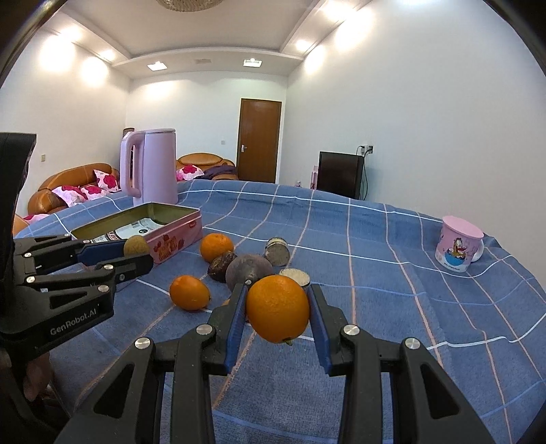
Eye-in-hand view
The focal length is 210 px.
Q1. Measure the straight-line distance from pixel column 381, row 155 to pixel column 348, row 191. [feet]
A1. 1.4

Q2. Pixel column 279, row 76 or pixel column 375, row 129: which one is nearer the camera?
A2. pixel column 375, row 129

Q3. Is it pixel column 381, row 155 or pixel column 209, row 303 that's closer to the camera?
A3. pixel column 209, row 303

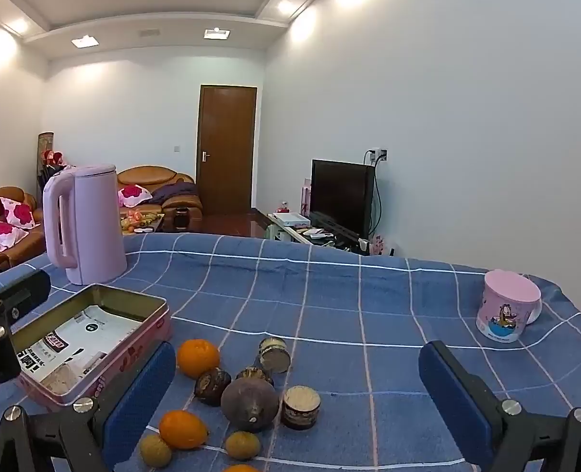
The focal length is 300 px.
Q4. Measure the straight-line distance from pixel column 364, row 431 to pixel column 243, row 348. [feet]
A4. 0.6

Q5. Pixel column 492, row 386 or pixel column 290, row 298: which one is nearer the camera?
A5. pixel column 492, row 386

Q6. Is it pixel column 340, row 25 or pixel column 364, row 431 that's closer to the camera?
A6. pixel column 364, row 431

